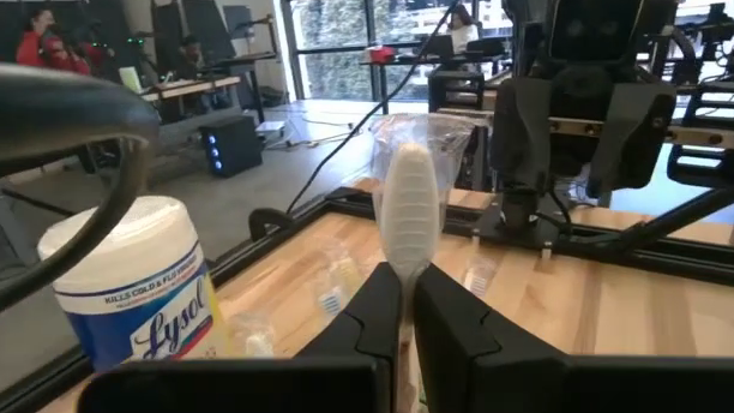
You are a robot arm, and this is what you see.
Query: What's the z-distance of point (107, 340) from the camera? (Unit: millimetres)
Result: 288
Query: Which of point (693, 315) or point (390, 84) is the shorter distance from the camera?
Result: point (693, 315)
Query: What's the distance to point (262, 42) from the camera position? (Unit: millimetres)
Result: 4539
